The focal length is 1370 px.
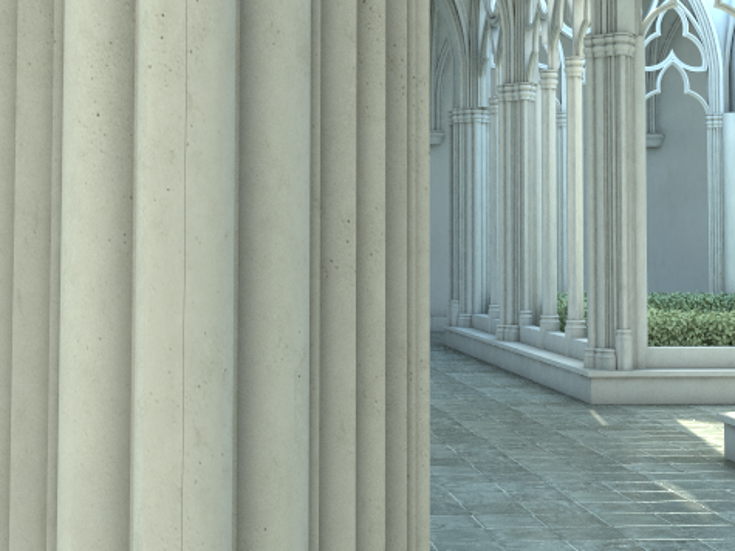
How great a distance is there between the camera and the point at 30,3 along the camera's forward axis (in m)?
1.83

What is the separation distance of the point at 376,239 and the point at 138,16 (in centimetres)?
46

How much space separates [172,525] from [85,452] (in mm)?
165

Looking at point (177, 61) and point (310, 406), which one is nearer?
point (177, 61)

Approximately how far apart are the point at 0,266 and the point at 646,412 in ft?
42.8

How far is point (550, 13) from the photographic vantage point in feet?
60.2

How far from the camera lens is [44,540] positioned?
1.85m

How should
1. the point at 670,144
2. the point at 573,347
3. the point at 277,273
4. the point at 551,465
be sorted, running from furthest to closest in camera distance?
the point at 670,144 > the point at 573,347 > the point at 551,465 > the point at 277,273

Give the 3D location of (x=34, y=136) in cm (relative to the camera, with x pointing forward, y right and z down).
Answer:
(184, -45, -19)

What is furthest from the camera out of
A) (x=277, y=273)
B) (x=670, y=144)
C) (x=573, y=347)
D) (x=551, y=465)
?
(x=670, y=144)

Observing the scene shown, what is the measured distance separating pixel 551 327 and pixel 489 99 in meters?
4.81

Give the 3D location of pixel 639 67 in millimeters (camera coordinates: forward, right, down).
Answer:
(15372, 3049, -2335)

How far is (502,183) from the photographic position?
1998 centimetres

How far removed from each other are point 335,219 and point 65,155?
38 cm

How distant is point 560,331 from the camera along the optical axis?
19083mm

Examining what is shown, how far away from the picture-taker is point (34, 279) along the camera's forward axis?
1.84 metres

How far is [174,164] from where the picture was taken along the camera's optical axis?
167cm

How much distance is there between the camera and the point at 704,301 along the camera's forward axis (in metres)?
23.6

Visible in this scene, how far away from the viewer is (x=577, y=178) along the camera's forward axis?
1706 centimetres

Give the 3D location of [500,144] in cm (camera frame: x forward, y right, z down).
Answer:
(1999, 194, -191)

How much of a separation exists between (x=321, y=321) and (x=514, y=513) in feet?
23.7

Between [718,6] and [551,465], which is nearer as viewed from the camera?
[551,465]

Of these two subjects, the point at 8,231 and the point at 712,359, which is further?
the point at 712,359
